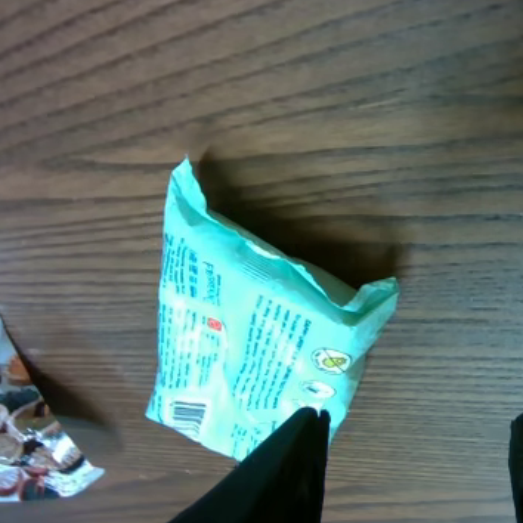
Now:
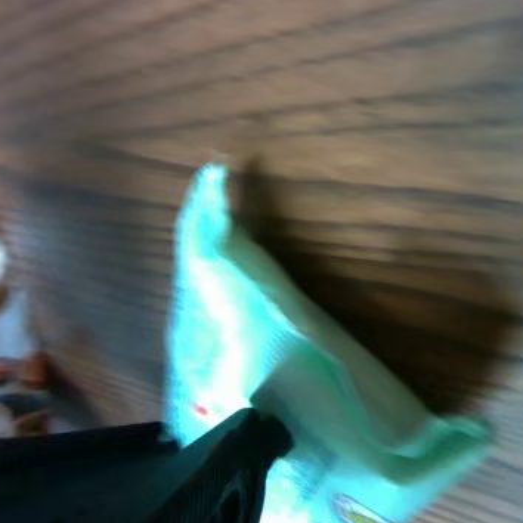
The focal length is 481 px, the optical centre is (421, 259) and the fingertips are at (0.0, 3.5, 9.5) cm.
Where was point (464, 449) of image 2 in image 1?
[384, 300]
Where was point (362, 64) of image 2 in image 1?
[274, 75]
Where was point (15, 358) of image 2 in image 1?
out of view
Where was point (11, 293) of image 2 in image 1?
out of view
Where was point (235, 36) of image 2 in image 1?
[178, 66]
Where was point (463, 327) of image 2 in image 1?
[369, 234]
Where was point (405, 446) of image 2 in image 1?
[346, 305]
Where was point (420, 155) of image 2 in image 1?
[321, 128]
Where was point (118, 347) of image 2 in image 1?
[102, 328]
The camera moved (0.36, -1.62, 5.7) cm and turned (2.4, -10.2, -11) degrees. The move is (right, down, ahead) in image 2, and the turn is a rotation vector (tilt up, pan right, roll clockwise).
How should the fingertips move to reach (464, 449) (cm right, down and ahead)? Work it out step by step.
Same point in image 1: (384, 300)
Lens distortion: small
Without the rotation = (384, 300) rotated by (-2.4, 10.2, 11) degrees = (460, 321)
Disparity in y = 321 − 449 = -128 px
Pixels from centre = 321 − 259 = 62 px
Depth = (focal length × move down − pixels from centre × move ahead) ÷ disparity = (481 × (-1.62) − 62 × 5.7) ÷ (-128) = (-779.22 − 353.4) ÷ (-128) = -1132.62 ÷ (-128) = 8.8 cm
Right of the camera = (x − centre x) × depth ÷ focal length = (464 − 421) × 8.8 ÷ 481 = 0.8 cm
Down from the camera = (y − centre y) × depth ÷ focal length = (449 − 259) × 8.8 ÷ 481 = 3.5 cm
From the fingertips = (right, down, depth) − fingertips = (0.8, 3.5, 8.8) − (0.0, 3.5, 9.5) = (0.8, 0.0, -0.7) cm
Would the fingertips close on that exact spot? yes
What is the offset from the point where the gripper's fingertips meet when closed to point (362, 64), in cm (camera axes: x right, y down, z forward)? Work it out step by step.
Same point in image 1: (274, 75)
Lens distortion: small
Without the rotation = (274, 75) rotated by (-2.4, 10.2, 11) degrees = (398, 87)
Disparity in x = 398 − 362 = 36 px
Pixels from centre = 398 − 421 = -23 px
Depth = (focal length × move right − pixels from centre × move ahead) ÷ disparity = (481 × 0.36 − (-23) × 5.7) ÷ 36 = (173.16 − (-131.1)) ÷ 36 = 304.26 ÷ 36 = 8.5 cm
Right of the camera = (x − centre x) × depth ÷ focal length = (362 − 421) × 8.5 ÷ 481 = -1.0 cm
Down from the camera = (y − centre y) × depth ÷ focal length = (64 − 259) × 8.5 ÷ 481 = -3.4 cm
From the fingertips = (right, down, depth) − fingertips = (-1.0, -3.4, 8.5) − (0.0, 3.5, 9.5) = (-1.0, -6.9, -1.0) cm
Would the fingertips close on that exact spot? no
